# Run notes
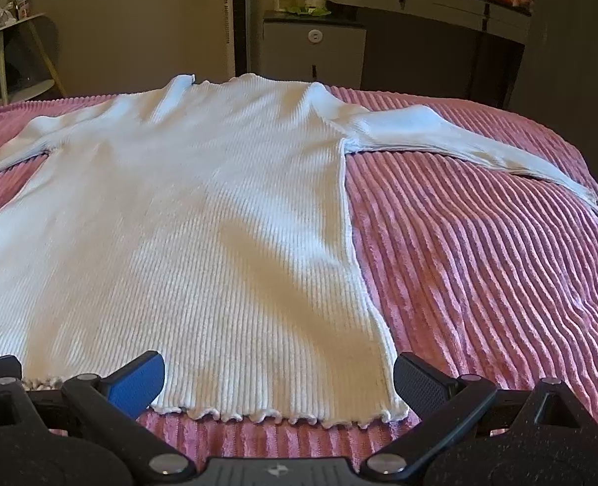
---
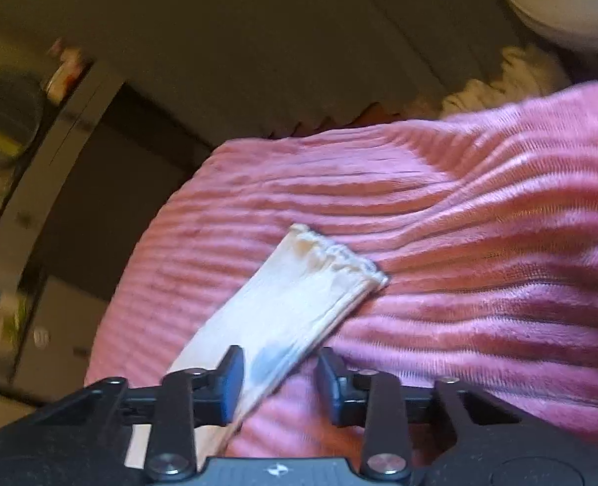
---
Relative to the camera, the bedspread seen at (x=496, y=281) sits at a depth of 127mm.
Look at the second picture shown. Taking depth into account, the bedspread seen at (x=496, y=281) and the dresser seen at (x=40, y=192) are 1277mm apart.
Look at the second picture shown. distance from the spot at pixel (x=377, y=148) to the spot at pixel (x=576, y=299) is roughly 154mm
